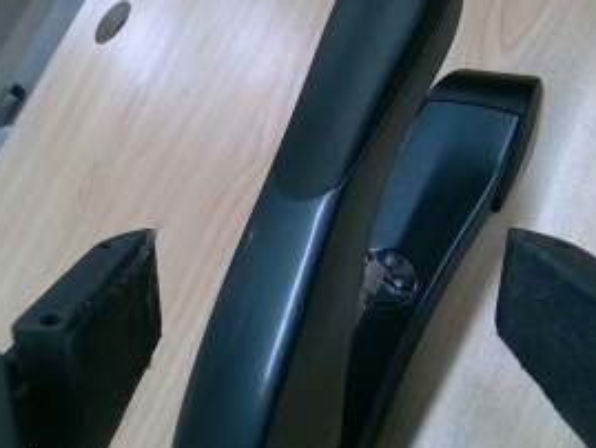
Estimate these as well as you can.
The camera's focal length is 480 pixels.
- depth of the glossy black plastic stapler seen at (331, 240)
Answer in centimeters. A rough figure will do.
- 14 centimeters
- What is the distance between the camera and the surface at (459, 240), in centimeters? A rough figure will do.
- 20 centimeters
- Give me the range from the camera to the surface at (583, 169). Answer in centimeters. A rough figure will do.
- 19 centimeters
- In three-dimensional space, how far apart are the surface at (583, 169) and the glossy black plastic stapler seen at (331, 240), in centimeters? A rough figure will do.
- 12 centimeters
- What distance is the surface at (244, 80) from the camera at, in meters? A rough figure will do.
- 0.32 meters
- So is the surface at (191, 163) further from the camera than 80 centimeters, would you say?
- no
